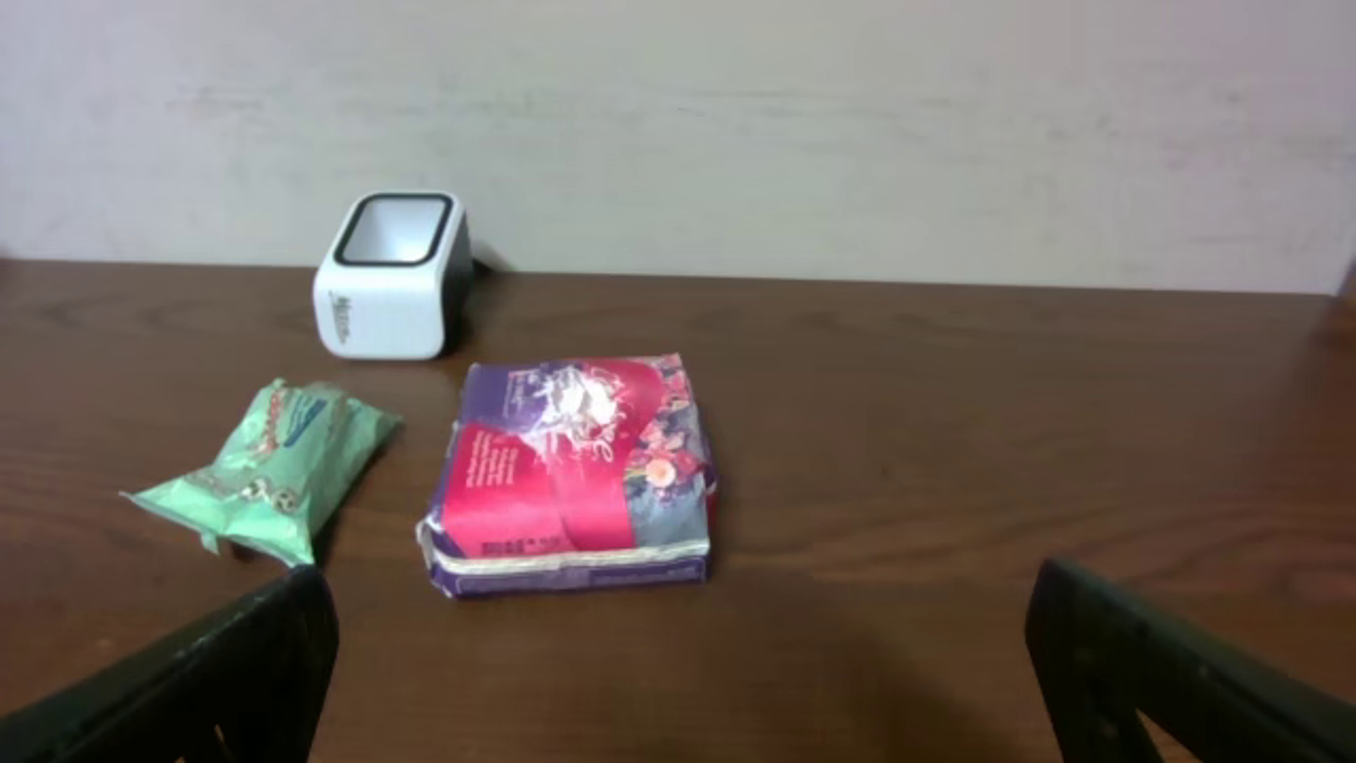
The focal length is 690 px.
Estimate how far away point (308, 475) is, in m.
0.331
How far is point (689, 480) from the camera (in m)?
0.294
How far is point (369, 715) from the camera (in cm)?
25.7
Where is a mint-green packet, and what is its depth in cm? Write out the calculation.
Position in the image: (257, 499)
Opposite edges: (207, 548), (306, 385)
Apparent size = sqrt((306 - 207)^2 + (548 - 385)^2) = 191 px
True size ≈ 9.1 cm
Depth = focal length * true size / apparent size = 690 * 9.1 / 191 = 32.9 cm
